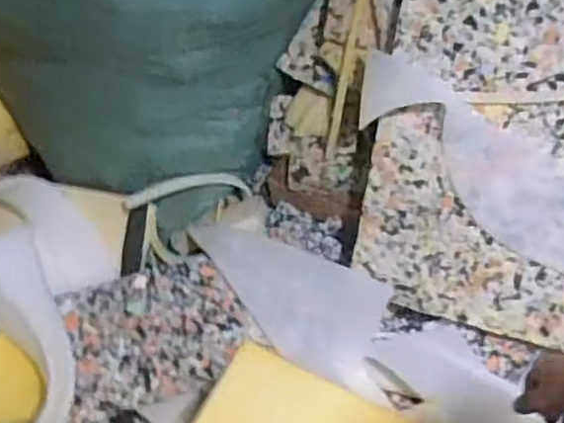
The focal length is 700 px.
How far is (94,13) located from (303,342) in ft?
2.246

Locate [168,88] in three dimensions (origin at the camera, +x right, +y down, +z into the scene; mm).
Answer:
(-202, -227, 1308)

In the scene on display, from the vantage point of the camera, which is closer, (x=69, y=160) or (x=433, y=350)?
(x=433, y=350)

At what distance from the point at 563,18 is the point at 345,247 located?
0.656 meters

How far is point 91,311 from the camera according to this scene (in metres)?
1.399

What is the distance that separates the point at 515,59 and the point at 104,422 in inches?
40.02

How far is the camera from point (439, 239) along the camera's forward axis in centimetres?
124.7

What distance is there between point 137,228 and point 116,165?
0.166 metres

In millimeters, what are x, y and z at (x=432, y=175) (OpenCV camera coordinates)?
(273, -65, 1228)

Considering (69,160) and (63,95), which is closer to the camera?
(63,95)

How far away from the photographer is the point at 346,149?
1.445m

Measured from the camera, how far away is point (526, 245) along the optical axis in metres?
1.195

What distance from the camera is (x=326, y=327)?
133.7 centimetres

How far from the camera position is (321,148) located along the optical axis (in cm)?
145.2

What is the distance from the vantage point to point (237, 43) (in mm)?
1278

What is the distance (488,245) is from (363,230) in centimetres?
23.5

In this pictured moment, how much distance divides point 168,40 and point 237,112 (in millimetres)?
289

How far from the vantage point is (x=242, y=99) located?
56.60 inches

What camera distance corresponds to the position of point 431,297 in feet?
4.178

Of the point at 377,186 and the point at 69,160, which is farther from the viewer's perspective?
the point at 69,160

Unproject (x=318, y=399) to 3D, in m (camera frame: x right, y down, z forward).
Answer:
(0.073, 0.351, 1.310)
